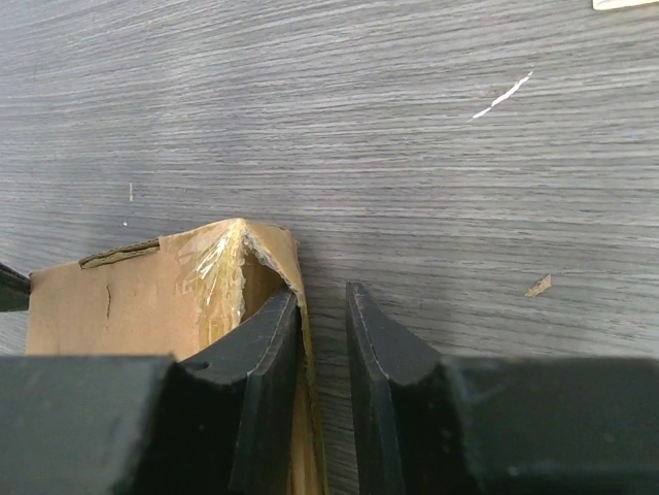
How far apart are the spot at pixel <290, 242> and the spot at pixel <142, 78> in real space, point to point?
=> Roughly 5.9 inches.
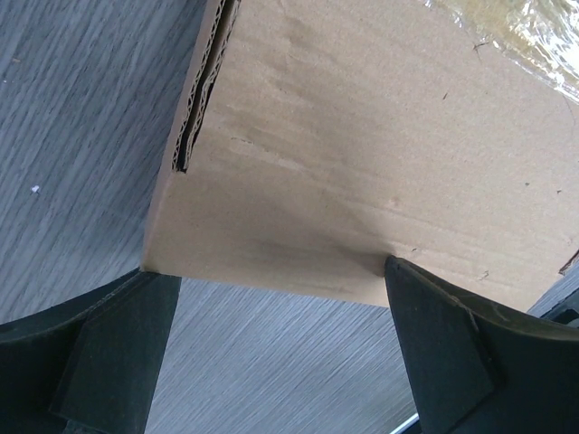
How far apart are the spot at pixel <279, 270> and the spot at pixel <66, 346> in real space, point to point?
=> Roughly 2.9 inches.
